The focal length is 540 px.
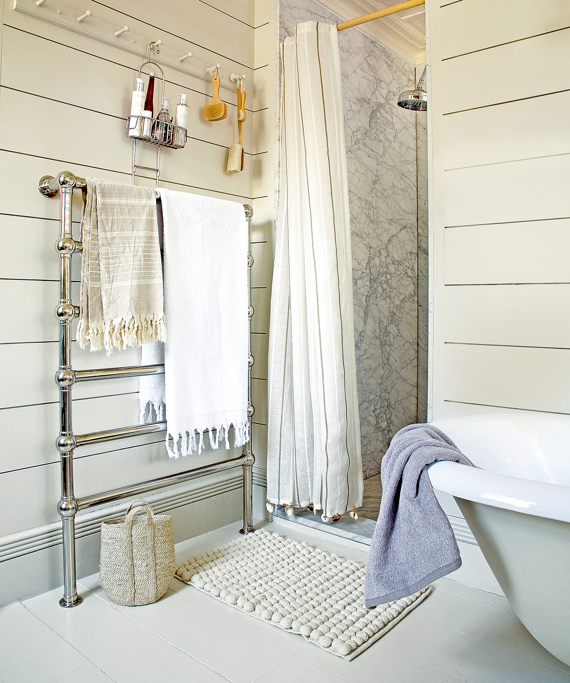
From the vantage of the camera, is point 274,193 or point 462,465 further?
point 274,193

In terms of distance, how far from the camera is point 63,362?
61.9 inches

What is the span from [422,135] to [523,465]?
2.53 meters

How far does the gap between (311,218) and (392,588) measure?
137cm

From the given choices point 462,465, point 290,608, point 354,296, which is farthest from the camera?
point 354,296

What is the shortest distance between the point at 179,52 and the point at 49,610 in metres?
1.90

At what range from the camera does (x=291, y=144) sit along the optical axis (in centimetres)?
209

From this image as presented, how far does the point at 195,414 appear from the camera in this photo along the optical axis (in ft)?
6.02

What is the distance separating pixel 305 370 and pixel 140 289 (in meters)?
0.71

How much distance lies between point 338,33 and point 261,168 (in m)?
0.60

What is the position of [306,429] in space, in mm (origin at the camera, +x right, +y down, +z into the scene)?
(82, 334, 2066)

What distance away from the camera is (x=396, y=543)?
1079mm

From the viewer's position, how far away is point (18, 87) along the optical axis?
1562 millimetres

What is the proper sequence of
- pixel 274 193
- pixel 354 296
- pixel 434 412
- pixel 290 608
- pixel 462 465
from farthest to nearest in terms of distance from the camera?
pixel 354 296
pixel 274 193
pixel 434 412
pixel 290 608
pixel 462 465

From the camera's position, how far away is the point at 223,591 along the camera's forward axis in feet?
5.41

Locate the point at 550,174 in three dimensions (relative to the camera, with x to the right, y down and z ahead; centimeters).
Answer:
(79, -50, 162)

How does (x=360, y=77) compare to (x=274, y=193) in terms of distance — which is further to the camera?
(x=360, y=77)

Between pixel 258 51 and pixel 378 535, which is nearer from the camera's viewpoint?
pixel 378 535

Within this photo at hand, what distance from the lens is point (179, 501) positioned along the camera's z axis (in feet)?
6.66

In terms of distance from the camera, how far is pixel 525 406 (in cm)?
167

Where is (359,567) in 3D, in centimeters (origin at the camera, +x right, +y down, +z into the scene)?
(25, 76, 181)

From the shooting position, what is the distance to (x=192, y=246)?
1830 mm

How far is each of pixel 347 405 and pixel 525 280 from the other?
2.53 ft
